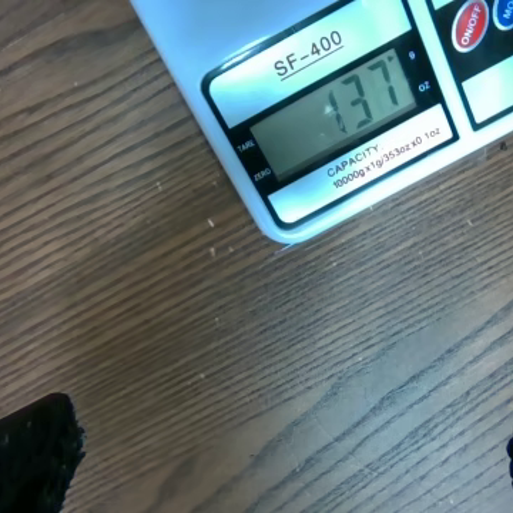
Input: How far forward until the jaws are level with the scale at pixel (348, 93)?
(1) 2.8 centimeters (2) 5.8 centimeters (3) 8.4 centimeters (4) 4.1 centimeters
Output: 3
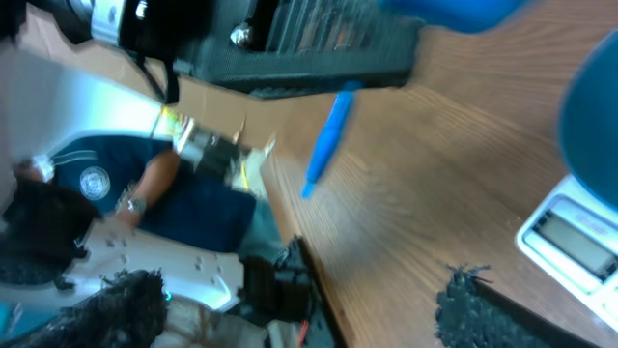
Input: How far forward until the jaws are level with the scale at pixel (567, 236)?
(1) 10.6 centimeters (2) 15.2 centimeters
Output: 2
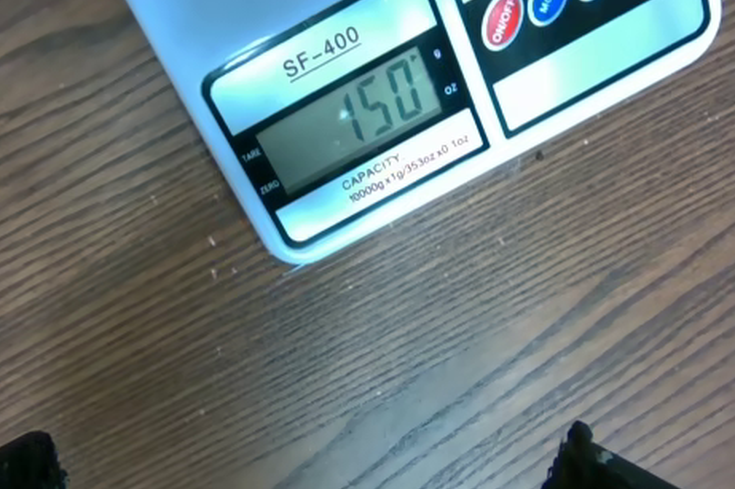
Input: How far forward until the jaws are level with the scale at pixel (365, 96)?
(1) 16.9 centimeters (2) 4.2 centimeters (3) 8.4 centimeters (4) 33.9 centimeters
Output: 3
